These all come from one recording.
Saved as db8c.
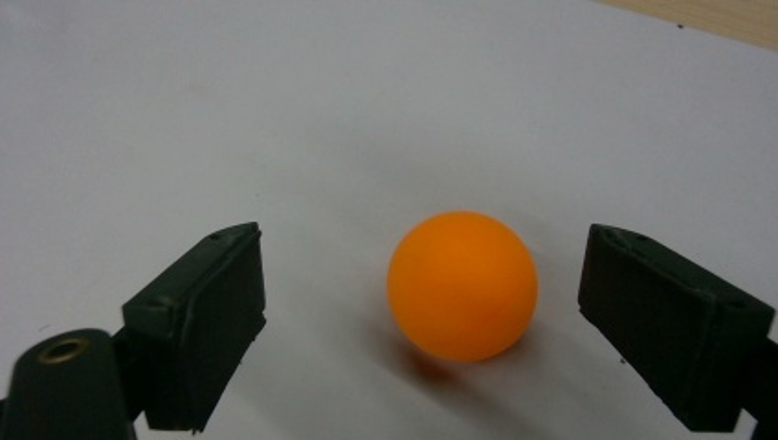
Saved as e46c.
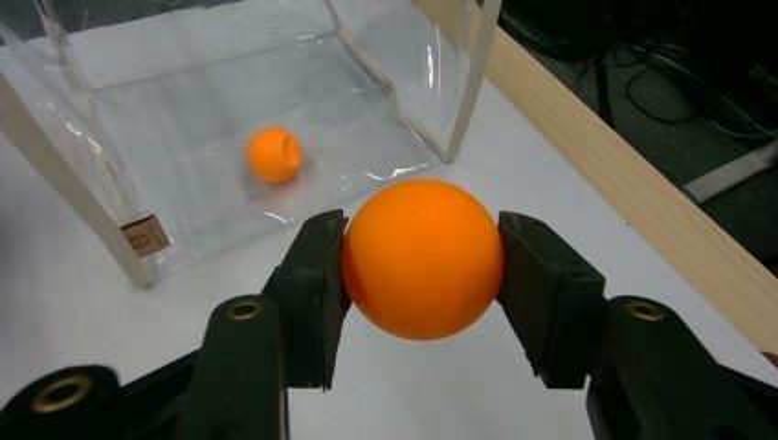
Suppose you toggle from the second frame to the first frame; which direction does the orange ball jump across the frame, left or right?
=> right
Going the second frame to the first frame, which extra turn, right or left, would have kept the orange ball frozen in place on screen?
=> right
